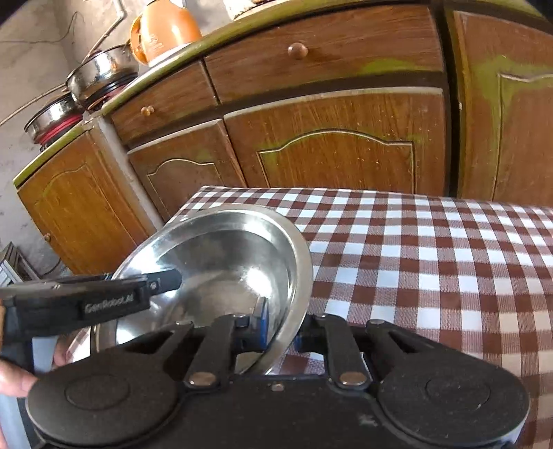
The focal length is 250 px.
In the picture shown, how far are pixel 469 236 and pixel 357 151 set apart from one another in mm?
214

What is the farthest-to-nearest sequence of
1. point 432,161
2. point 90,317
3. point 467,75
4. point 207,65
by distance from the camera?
point 207,65 > point 432,161 > point 467,75 > point 90,317

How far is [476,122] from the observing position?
0.219 m

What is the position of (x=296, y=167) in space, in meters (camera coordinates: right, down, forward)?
(0.030, -0.119, 0.398)

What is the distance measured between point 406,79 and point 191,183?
461mm

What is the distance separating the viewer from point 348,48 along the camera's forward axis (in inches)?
9.45

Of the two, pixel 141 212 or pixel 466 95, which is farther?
pixel 141 212

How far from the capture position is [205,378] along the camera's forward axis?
5.5 centimetres

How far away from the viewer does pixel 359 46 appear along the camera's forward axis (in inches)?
9.15

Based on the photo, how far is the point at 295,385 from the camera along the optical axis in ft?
0.176

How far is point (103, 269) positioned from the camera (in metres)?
0.736

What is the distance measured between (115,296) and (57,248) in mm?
826

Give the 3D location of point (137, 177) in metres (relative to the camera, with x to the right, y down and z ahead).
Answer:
(-0.408, -0.188, 0.654)

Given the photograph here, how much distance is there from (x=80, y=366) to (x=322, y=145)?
0.371 metres

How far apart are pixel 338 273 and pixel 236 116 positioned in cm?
32.1

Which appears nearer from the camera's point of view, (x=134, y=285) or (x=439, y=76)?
(x=134, y=285)

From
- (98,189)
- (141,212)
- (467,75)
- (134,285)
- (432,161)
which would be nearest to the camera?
(134,285)

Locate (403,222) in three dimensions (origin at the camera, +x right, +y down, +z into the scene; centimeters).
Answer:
(10.9, -1.7, 20.4)

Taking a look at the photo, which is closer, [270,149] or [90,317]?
[90,317]

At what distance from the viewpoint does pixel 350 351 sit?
68 millimetres

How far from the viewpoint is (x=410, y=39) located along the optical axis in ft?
0.649

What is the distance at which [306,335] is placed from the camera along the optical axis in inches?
3.73

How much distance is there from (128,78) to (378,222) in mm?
916
